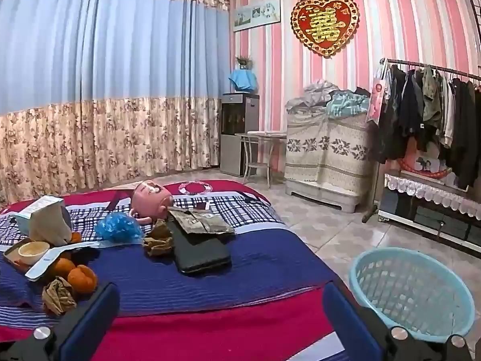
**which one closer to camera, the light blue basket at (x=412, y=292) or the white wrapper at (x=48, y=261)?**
The white wrapper is nearer the lens.

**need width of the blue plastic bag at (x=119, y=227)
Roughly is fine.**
About 6 cm across.

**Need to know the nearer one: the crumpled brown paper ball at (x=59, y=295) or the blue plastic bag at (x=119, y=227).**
I'd say the crumpled brown paper ball.

